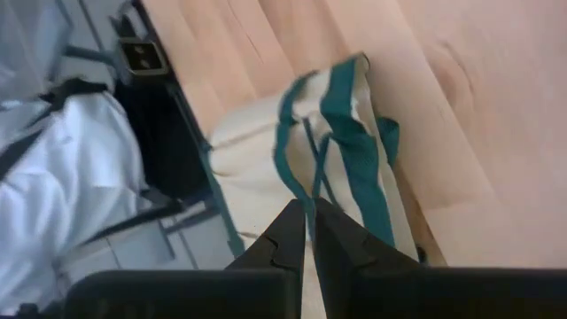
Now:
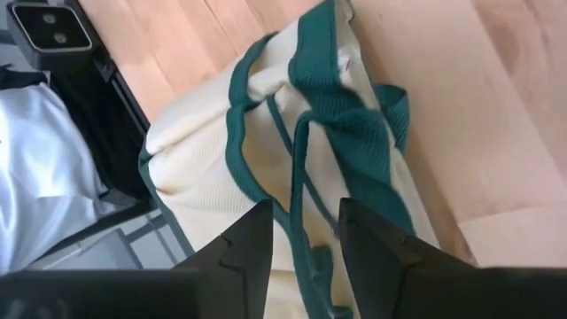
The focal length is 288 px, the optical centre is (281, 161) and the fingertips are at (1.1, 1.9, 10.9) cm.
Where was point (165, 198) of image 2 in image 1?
[220, 178]
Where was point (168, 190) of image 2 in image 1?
[223, 173]
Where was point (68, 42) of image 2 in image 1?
[149, 67]
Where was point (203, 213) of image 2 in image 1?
[247, 192]
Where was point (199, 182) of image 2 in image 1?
[248, 170]
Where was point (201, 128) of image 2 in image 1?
[255, 134]
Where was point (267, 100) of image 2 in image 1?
[303, 121]
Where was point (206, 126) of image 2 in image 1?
[259, 132]
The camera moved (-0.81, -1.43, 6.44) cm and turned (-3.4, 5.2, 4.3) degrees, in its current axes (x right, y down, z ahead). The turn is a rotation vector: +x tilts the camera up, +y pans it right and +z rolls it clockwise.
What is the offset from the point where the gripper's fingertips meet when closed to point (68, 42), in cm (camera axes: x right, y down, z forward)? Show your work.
In image 1: (149, 67)
Lens distortion: small
Without the rotation = (149, 67) rotated by (3.4, -5.2, -4.3) degrees = (105, 54)
Shift in x = 105 - 68 = 37 px
Pixels from centre = 105 - 281 = -176 px
Depth = (focal length * move right - pixels from centre * move ahead) / shift = (288 * (-0.81) - (-176) * 6.44) / 37 = (-233.28 - (-1133.44)) / 37 = 900.16 / 37 = 24.3 cm
Right of the camera ≈ -18.2 cm
Down from the camera ≈ -10.1 cm
Offset = (right, down, depth) - fingertips = (-18.2, -10.1, 24.3) - (1.1, 1.9, 10.9) = (-19.3, -12.0, 13.4) cm
Would closing now pinch that exact spot? no
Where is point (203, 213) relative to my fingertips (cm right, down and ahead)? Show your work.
In image 1: (247, 192)
Lens distortion: small
Without the rotation = (247, 192) rotated by (3.4, -5.2, -4.3) degrees = (222, 179)
Shift in y = 179 - 213 = -34 px
Pixels from centre = 179 - 161 = 18 px
Depth = (focal length * move down - pixels from centre * move ahead) / shift = (288 * (-1.43) - 18 * 6.44) / (-34) = (-411.84 - 115.92) / (-34) = -527.76 / (-34) = 15.5 cm
Right of the camera = (x - centre x) * depth / focal length = (203 - 281) * 15.5 / 288 = -4.2 cm
Down from the camera = (y - centre y) * depth / focal length = (213 - 161) * 15.5 / 288 = 2.8 cm
Offset = (right, down, depth) - fingertips = (-4.2, 2.8, 15.5) - (1.1, 1.9, 10.9) = (-5.3, 0.9, 4.6) cm
Would closing now pinch that exact spot? no
